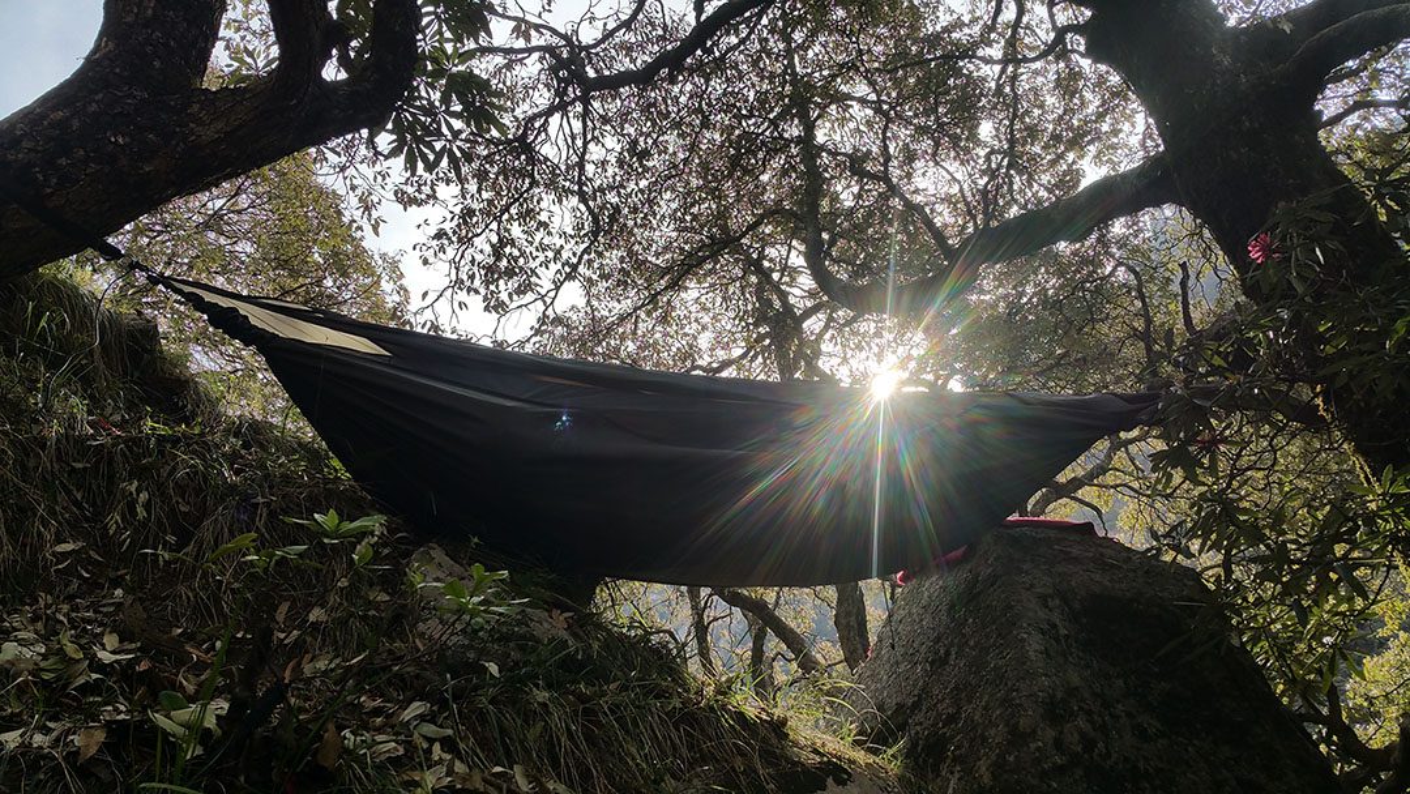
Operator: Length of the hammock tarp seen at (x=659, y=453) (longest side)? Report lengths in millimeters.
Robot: 2535
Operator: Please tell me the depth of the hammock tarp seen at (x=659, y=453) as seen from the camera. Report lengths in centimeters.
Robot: 182.6
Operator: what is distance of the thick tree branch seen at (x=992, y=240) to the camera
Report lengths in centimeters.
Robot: 306.2
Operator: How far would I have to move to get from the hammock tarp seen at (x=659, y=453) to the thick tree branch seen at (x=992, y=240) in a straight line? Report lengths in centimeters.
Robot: 193.4
